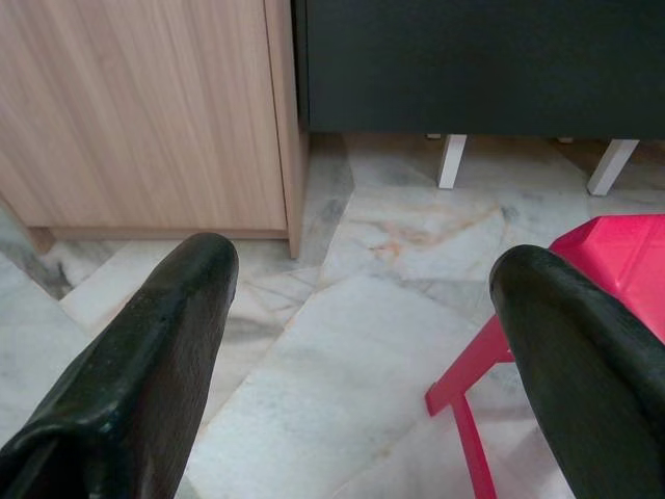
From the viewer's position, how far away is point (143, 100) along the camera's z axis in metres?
0.667

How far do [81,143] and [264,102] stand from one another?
0.341 meters

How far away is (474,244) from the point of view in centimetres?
99.2

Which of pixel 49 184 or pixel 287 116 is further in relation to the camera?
pixel 49 184

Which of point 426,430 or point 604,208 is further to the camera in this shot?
point 604,208

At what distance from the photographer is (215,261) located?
9.2 cm

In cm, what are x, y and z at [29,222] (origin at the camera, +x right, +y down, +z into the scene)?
(-64.2, -5.9, 87.9)

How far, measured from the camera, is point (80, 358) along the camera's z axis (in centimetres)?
6.1

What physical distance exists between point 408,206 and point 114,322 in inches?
41.26

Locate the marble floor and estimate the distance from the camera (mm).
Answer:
[343,344], 806 mm

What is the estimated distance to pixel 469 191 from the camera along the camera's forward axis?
1.123 metres

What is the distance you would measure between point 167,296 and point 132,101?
711 millimetres

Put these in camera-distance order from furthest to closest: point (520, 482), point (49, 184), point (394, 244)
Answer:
point (394, 244) > point (49, 184) > point (520, 482)

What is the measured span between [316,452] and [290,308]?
286 mm

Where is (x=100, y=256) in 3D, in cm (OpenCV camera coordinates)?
(-53.1, 1.2, 94.7)

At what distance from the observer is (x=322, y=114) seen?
86.9 centimetres

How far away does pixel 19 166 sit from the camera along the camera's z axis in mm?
772

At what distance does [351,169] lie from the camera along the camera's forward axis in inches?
46.45
